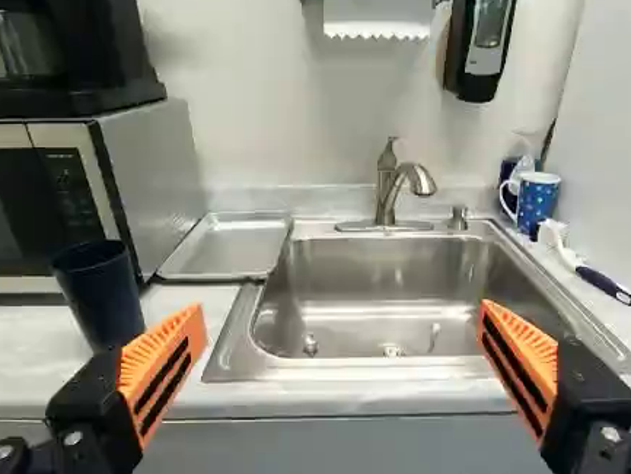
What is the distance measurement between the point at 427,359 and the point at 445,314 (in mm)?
411

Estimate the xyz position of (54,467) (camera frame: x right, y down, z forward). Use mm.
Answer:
(-74, 66, 103)

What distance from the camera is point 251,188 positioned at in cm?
97.4

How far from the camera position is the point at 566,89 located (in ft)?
2.555

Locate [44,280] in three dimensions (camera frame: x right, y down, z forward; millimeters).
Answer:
(-472, 77, 638)

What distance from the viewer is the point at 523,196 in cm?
81.4

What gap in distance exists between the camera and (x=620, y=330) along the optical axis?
20.93 inches

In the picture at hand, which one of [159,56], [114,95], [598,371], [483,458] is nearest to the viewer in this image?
[598,371]

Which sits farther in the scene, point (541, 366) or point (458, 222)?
point (458, 222)

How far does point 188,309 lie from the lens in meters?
0.172

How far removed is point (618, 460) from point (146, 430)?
0.511ft

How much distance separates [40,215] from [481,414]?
73.1cm

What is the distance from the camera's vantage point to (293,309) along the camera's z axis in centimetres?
88.8

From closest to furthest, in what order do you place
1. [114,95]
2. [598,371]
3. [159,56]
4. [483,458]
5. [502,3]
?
[598,371], [483,458], [114,95], [502,3], [159,56]

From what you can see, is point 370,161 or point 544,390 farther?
point 370,161

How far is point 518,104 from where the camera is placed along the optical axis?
0.850m

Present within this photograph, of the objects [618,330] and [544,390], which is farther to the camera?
[618,330]

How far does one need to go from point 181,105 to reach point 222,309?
48.5cm

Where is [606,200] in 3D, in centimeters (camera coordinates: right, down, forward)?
(58.4, -7.3, 65.6)

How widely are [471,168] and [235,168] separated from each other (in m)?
0.653

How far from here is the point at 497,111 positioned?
864 millimetres

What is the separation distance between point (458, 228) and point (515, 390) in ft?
2.634

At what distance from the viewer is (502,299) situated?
2.514 ft
